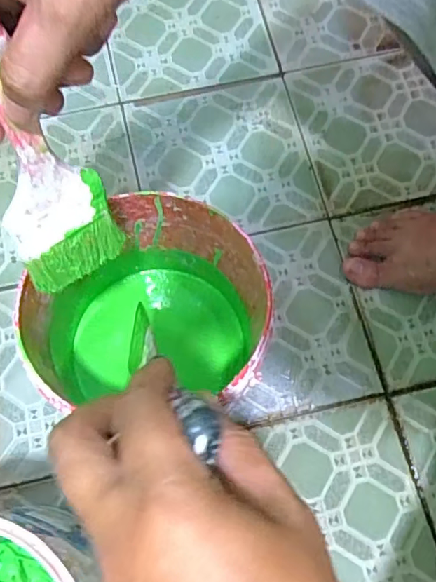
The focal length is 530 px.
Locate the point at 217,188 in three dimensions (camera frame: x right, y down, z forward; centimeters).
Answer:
(-0.1, -12.0, 62.4)

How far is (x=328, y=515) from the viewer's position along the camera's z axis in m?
0.522

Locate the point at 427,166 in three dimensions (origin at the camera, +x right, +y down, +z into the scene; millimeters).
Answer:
(249, -148, 643)

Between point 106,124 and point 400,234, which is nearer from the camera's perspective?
point 400,234

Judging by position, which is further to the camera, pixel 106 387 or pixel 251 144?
pixel 251 144

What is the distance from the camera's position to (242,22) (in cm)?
70.1

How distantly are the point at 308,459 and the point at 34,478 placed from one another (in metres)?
0.274

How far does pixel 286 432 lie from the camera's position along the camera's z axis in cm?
54.1

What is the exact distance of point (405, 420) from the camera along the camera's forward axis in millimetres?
551

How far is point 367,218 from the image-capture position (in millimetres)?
621

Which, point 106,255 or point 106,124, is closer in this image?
point 106,255

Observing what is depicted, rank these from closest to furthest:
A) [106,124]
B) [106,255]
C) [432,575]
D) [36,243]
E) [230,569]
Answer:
[230,569], [36,243], [106,255], [432,575], [106,124]

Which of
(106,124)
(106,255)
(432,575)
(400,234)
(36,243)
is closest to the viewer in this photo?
(36,243)

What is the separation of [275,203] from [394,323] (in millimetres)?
189

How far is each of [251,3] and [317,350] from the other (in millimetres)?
473

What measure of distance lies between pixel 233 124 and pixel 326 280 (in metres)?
0.225

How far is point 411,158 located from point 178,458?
575mm

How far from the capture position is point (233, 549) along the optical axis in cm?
15.2

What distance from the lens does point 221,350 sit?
535 millimetres

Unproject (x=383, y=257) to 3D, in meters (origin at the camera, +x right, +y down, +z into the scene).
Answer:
(0.179, -0.036, 0.585)

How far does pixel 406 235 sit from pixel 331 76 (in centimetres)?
23.8

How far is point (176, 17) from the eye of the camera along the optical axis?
2.310 ft

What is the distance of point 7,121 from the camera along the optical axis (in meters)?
0.246
